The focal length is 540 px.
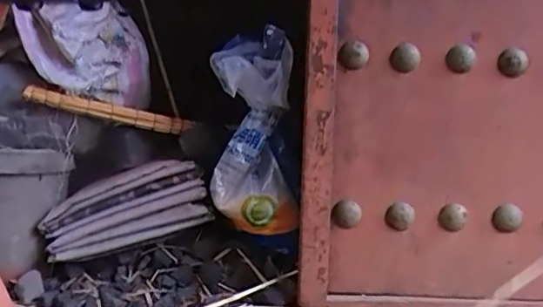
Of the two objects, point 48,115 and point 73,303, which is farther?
point 48,115

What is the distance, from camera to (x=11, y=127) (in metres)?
1.375

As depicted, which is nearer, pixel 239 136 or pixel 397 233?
pixel 397 233

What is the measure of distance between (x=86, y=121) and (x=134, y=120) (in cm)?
14.4

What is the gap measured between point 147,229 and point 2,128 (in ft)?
1.454

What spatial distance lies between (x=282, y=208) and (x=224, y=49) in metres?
0.431

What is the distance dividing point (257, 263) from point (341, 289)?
0.765 ft

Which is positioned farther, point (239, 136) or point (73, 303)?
point (239, 136)

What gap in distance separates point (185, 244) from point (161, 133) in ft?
1.033

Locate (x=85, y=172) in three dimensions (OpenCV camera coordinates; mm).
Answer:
(-522, 53, 1527)

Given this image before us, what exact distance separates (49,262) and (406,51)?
101.1cm

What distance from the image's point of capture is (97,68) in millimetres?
1446

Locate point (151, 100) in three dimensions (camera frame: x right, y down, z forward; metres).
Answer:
(-0.356, -0.157, 1.618)

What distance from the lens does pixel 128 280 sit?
1362mm

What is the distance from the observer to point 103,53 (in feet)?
4.826

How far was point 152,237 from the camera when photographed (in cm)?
138.8

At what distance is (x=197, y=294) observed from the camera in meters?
1.288

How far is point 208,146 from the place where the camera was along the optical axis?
1.515 metres

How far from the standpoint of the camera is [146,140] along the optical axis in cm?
148.5

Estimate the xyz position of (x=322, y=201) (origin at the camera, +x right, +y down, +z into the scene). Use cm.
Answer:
(10.7, 10.2, 114.4)

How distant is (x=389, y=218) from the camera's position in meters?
1.237
